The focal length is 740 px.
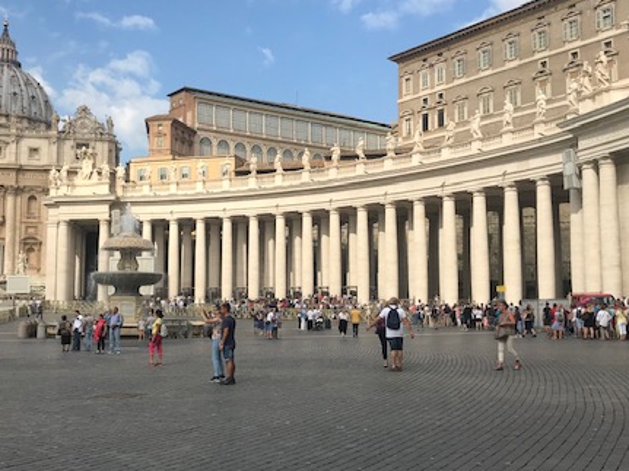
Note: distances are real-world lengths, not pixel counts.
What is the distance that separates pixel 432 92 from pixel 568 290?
1129 inches

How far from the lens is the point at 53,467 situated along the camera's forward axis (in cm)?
809

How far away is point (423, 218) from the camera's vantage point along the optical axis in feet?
181

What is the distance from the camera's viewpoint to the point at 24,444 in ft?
30.6

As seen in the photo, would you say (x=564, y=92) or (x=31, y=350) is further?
(x=564, y=92)

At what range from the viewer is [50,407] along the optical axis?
40.7ft

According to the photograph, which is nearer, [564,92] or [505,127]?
[505,127]

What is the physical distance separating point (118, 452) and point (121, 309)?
2804 centimetres

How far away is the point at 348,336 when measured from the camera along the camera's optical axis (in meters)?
34.8

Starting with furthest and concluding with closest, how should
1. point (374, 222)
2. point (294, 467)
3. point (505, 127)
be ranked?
1. point (374, 222)
2. point (505, 127)
3. point (294, 467)

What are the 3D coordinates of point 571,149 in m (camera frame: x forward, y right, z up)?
(42.19, 14.07, 4.73)

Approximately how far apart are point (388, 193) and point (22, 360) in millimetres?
38939

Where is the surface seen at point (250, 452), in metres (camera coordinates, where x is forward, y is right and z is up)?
(8.89, -0.77, -2.61)

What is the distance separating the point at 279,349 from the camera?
26.5 m

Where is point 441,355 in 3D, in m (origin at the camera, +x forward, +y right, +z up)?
(23.13, 3.87, -3.67)

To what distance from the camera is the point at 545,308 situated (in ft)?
120

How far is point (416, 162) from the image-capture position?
55.0 meters

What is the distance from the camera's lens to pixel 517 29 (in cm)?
7037

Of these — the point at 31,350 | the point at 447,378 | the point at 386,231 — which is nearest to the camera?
the point at 447,378

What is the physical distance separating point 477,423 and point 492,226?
193 ft

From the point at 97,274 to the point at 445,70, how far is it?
51.8 meters

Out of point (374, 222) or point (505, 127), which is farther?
point (374, 222)

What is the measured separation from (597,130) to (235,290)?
38435 mm
